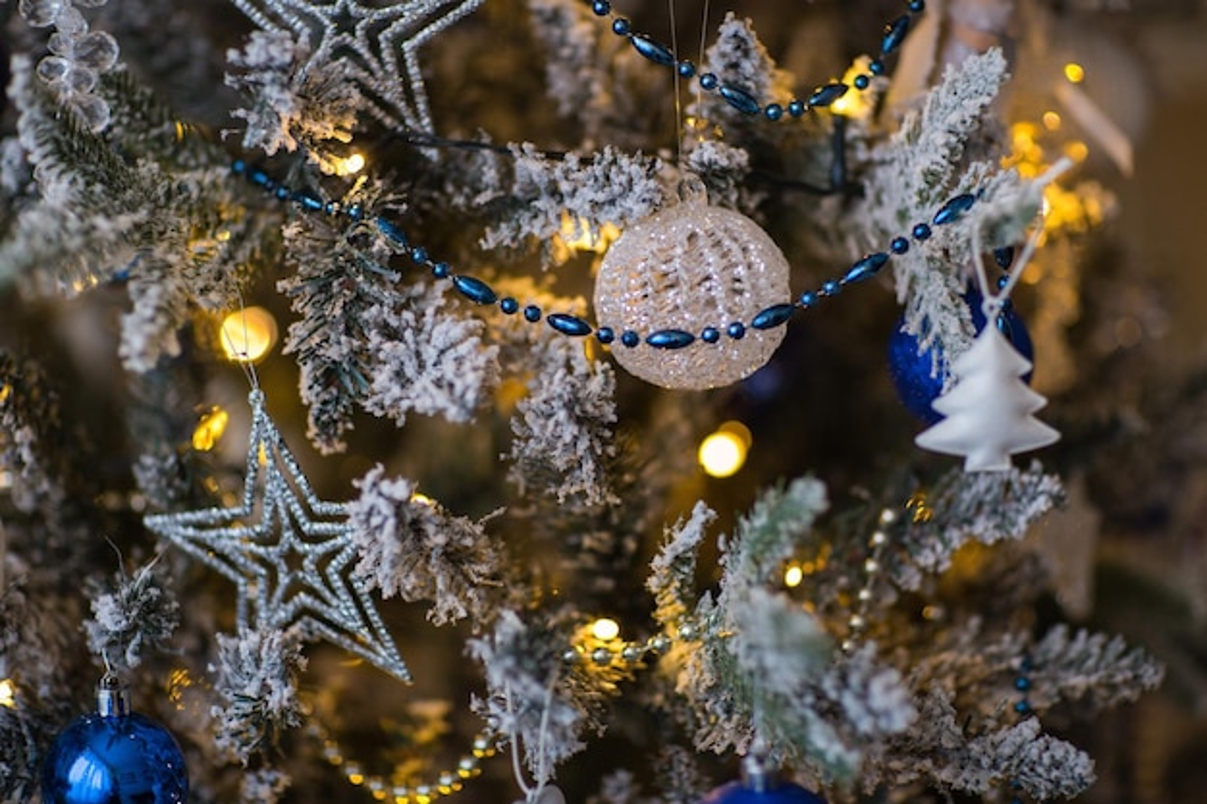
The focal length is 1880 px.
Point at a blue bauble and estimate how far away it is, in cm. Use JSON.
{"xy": [922, 363], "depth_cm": 81.6}
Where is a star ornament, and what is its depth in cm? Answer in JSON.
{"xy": [286, 552], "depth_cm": 81.0}
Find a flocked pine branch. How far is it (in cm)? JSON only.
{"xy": [427, 552], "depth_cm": 77.4}
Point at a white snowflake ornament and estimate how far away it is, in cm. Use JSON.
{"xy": [693, 295], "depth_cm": 77.0}
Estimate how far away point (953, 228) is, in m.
0.769
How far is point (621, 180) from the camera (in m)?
0.776
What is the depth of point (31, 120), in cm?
76.7
